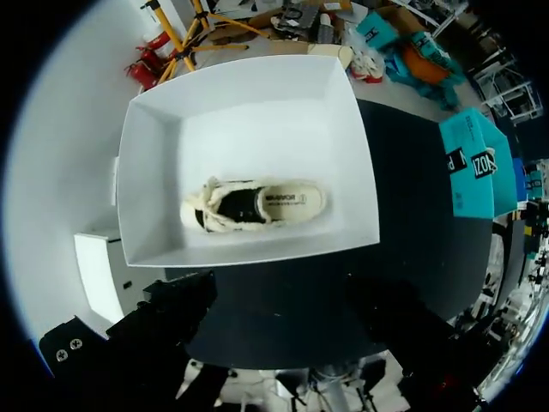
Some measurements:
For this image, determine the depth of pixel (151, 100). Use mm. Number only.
234
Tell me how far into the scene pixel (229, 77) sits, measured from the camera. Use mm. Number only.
241
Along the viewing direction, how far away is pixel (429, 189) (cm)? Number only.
34.8
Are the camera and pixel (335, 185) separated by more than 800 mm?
no
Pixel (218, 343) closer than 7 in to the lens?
no
